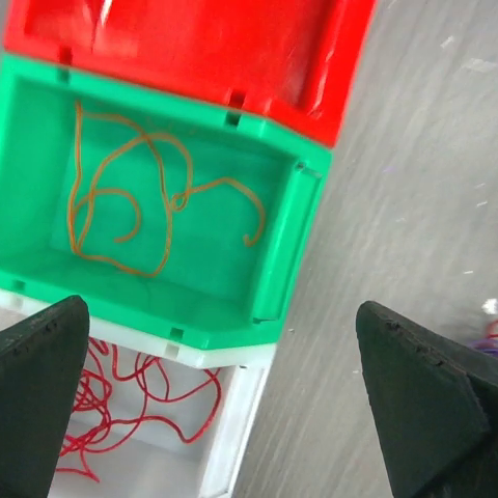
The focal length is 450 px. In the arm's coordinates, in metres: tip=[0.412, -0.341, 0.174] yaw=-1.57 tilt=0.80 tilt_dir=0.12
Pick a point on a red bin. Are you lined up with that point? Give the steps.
Red bin: at (256, 56)
Going straight down, the gripper lands at: (251, 260)
Gap right in the image ~ 0.003 m
Gap up in the image ~ 0.132 m
Image right, in the arm's axes = (cos(yaw), sin(yaw)) = (cos(-1.57), sin(-1.57)) = (0.001, -1.000)
Image up, in the arm's axes = (-sin(yaw), cos(yaw)) = (1.000, 0.001)
Move = gap right * image right + gap up * image up = 0.003 * (0.001, -1.000) + 0.132 * (1.000, 0.001) = (0.132, -0.003) m
Target = tip + move = (0.412, -0.341) + (0.132, -0.003) = (0.544, -0.344) m
Length of the move = sqrt(0.132**2 + (-0.003)**2) = 0.132 m
Lined up (within 0.02 m)? 0.132 >= 0.02, so no
